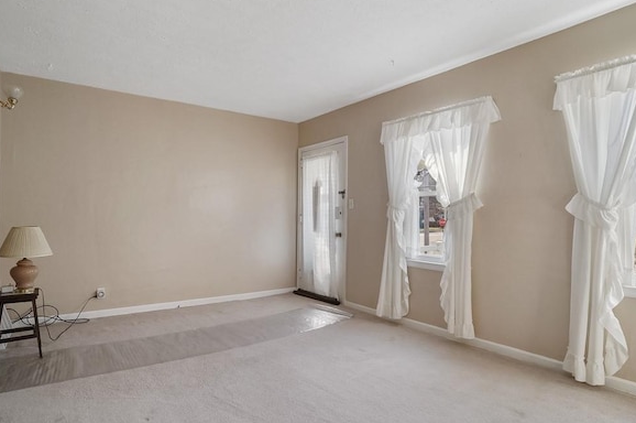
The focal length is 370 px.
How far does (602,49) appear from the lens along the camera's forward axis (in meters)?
2.70

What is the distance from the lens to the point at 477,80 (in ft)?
11.2

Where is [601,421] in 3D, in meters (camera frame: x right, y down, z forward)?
(1.66, 1.23, 2.19)

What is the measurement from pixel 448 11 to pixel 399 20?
1.10ft

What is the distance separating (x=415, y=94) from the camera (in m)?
3.97

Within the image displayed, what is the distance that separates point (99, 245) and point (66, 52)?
2048 mm

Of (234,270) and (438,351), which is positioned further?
(234,270)

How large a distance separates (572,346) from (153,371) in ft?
10.1

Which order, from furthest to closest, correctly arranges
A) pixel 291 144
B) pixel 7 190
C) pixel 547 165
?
pixel 291 144
pixel 7 190
pixel 547 165

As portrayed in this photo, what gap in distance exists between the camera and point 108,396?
91.5 inches

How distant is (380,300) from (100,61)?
147 inches

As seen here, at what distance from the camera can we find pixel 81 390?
7.82 ft

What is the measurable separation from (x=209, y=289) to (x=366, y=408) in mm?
3192

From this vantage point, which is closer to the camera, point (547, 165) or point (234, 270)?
point (547, 165)

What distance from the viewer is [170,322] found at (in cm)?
399

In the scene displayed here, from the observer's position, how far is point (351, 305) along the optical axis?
4744mm

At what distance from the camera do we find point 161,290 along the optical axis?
453 centimetres

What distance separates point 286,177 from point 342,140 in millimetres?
1207

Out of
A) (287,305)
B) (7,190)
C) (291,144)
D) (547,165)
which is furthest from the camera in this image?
(291,144)

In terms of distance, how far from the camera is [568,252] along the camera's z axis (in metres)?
2.83

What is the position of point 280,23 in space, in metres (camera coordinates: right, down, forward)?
(-0.29, -1.41, 2.78)

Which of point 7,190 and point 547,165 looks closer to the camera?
point 547,165

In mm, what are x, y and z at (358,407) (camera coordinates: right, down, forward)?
(248, 1221, 2277)
